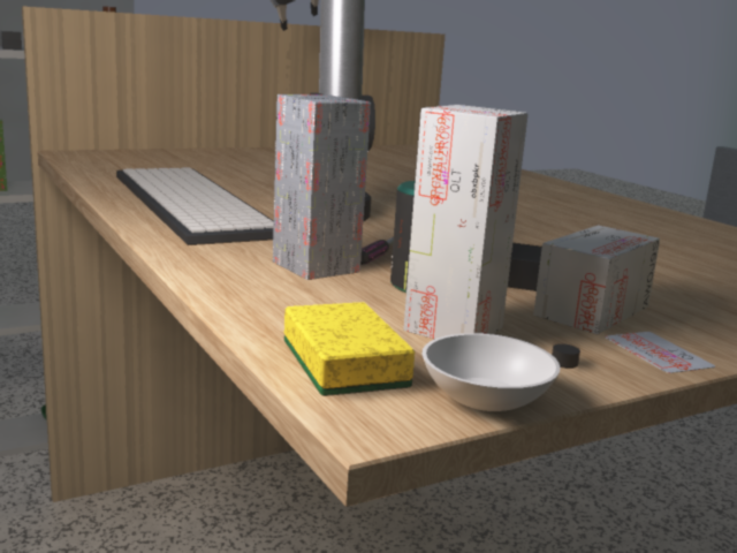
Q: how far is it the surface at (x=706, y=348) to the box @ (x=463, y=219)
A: 0.267 meters
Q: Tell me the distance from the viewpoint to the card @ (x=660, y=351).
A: 0.726 meters
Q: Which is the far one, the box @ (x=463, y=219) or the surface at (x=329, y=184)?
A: the surface at (x=329, y=184)
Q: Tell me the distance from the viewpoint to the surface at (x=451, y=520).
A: 1.790 meters
